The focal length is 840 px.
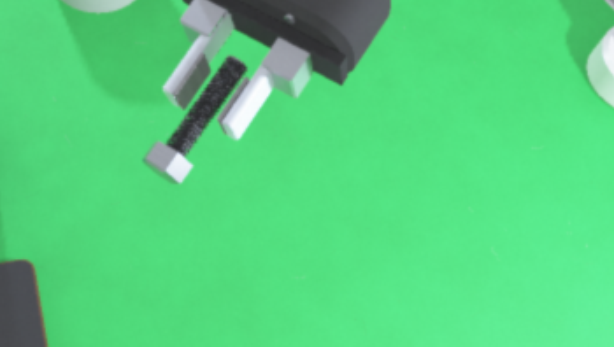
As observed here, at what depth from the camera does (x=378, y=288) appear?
25.00 inches

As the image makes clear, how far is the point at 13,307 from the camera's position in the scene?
0.56 meters

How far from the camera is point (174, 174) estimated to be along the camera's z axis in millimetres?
361

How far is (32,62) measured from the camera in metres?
0.68

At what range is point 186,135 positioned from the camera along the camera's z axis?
367 mm

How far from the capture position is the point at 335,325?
2.014 ft

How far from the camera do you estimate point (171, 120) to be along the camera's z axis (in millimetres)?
673
